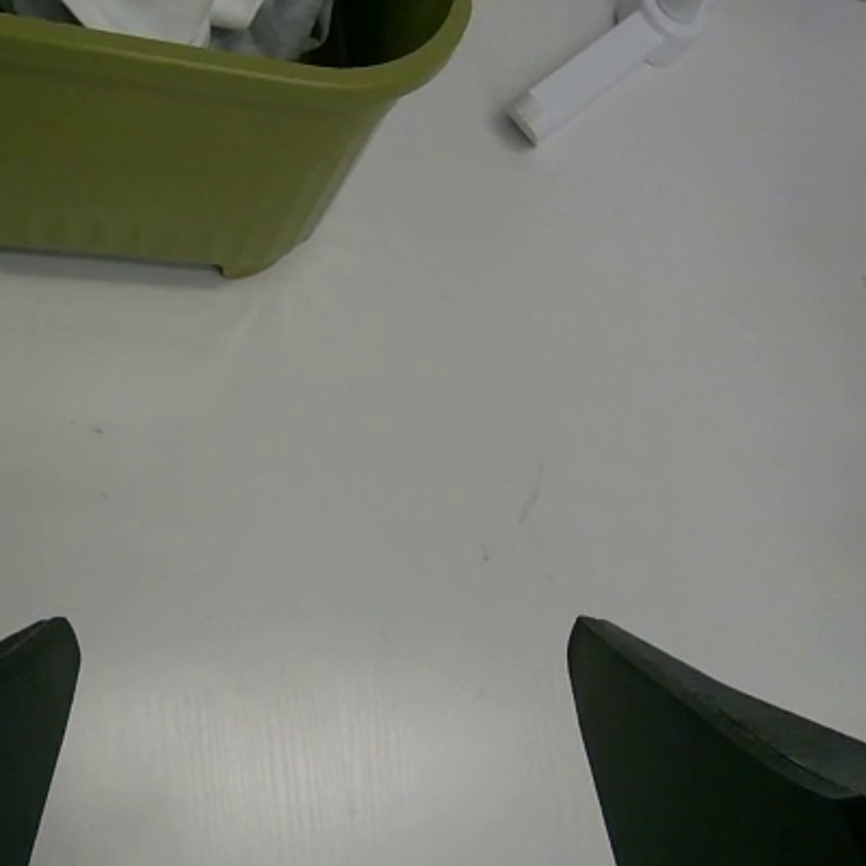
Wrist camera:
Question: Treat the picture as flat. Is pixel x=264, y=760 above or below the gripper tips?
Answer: Below

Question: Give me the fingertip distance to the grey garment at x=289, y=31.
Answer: About 0.321 metres

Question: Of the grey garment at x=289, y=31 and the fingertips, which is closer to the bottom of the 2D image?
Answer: The fingertips

